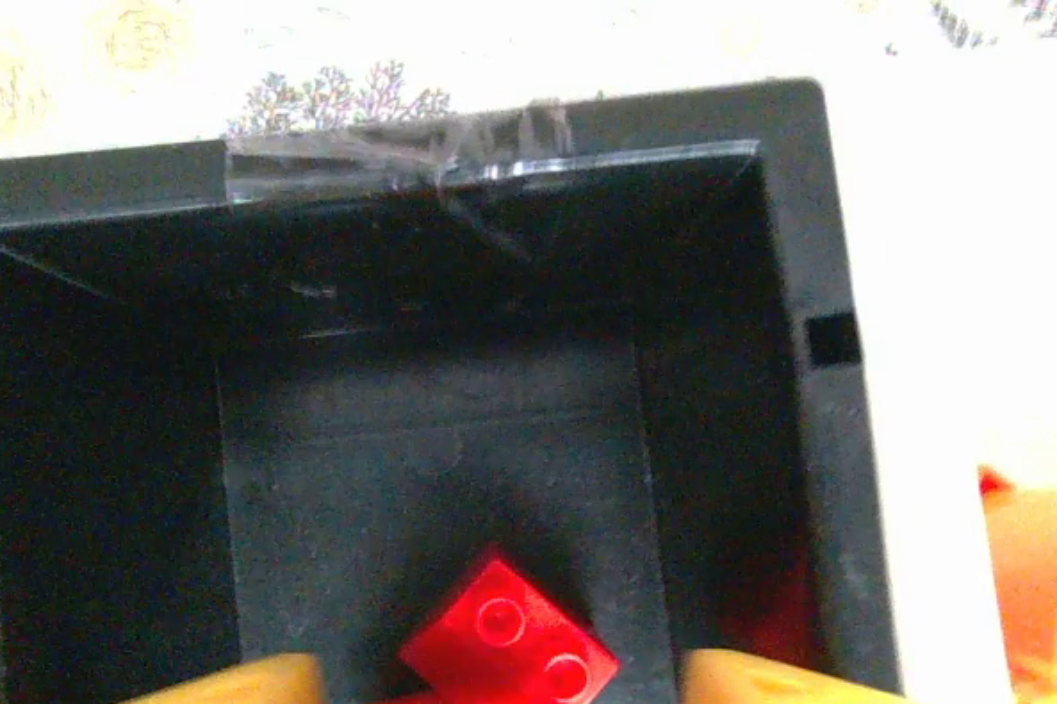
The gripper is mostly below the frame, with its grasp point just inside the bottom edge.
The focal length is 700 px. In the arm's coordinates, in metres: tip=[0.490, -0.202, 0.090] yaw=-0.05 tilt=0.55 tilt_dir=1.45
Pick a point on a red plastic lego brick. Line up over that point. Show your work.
Red plastic lego brick: at (505, 640)
Where the gripper would land: (497, 635)
Gap right in the picture ≈ 0.001 m
Gap up in the picture ≈ -0.002 m
Picture right, in the arm's axes = (cos(yaw), sin(yaw)) = (cos(-0.05), sin(-0.05)) = (0.999, -0.050)
Picture up, in the arm's axes = (-sin(yaw), cos(yaw)) = (0.050, 0.999)
Move = gap right × picture right + gap up × picture up = 0.001 × (0.999, -0.050) + (-0.002) × (0.050, 0.999) = (0.001, -0.002) m
Goal = tip + move = (0.490, -0.202) + (0.001, -0.002) = (0.491, -0.204) m
Distance to move = √(0.001² + (-0.002)²) = 0.002 m
Lined up already (within 0.02 m)? 0.002 < 0.02, so yes
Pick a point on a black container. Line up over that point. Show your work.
Black container: at (223, 432)
Where the gripper would land: (497, 635)
Gap right in the picture ≈ -0.061 m
Gap up in the picture ≈ 0.041 m
Picture right, in the arm's axes = (cos(yaw), sin(yaw)) = (cos(-0.05), sin(-0.05)) = (0.999, -0.050)
Picture up, in the arm's axes = (-sin(yaw), cos(yaw)) = (0.050, 0.999)
Move = gap right × picture right + gap up × picture up = -0.061 × (0.999, -0.050) + 0.041 × (0.050, 0.999) = (-0.059, 0.044) m
Goal = tip + move = (0.490, -0.202) + (-0.059, 0.044) = (0.431, -0.158) m
Distance to move = √((-0.059)² + 0.044²) = 0.074 m
Lined up already (within 0.02 m)? 0.074 ≥ 0.02, so no
